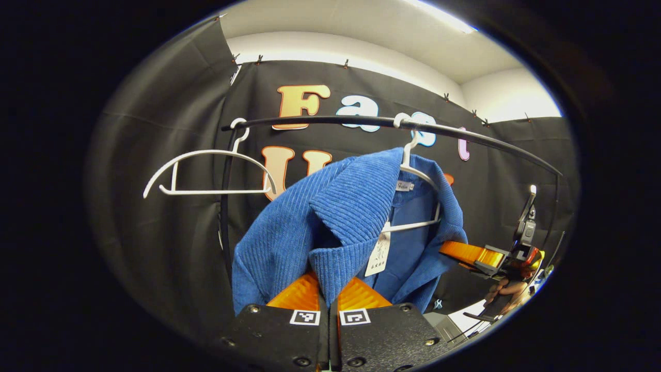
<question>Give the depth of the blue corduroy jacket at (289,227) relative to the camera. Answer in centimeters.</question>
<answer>12.2 centimeters.</answer>
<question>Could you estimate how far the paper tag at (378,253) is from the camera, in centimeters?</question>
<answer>22.3 centimeters.</answer>
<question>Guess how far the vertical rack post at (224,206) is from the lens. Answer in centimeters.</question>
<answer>32.1 centimeters.</answer>
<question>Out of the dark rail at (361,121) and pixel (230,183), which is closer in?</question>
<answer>The dark rail at (361,121).</answer>
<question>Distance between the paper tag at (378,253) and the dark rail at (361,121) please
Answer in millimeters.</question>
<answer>232 millimeters.</answer>
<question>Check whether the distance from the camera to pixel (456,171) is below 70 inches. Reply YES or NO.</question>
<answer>YES.</answer>
